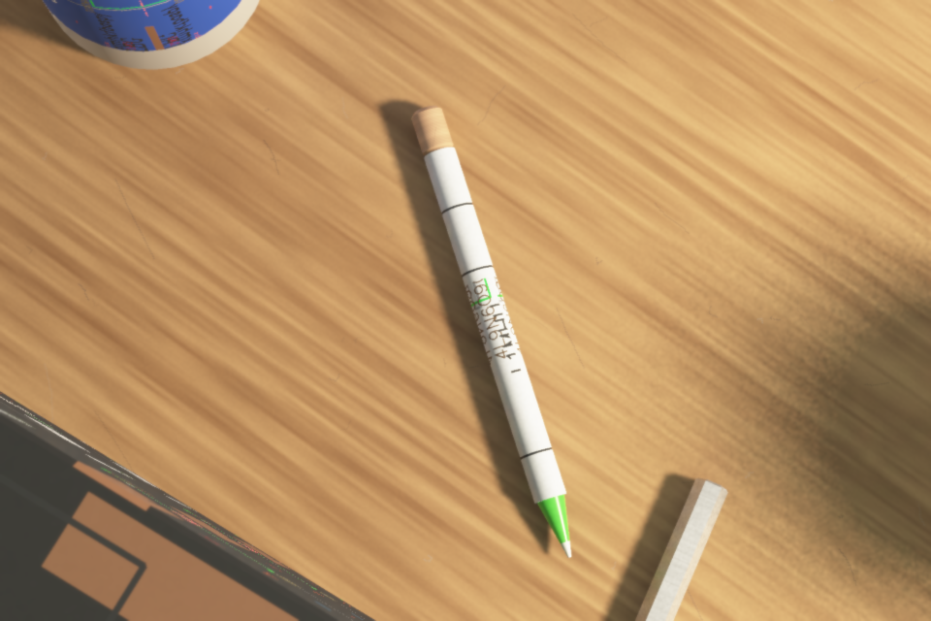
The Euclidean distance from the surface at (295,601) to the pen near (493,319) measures 0.231 metres.
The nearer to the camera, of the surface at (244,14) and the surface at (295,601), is the surface at (295,601).
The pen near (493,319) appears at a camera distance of 0.466 metres.
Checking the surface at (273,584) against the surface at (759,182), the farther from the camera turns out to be the surface at (759,182).
